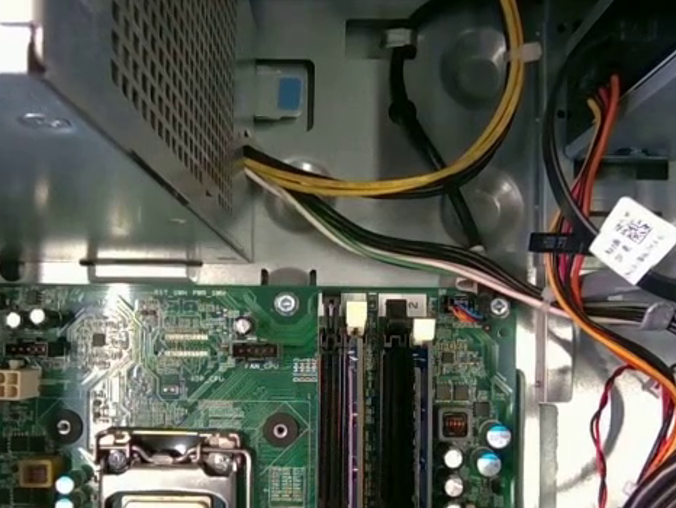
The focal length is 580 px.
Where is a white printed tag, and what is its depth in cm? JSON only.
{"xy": [634, 241], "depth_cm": 11.7}
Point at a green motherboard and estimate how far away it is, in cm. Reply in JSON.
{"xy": [67, 439], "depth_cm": 19.7}
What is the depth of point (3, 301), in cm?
19.9
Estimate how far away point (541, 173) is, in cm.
20.1
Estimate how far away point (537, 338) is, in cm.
20.1
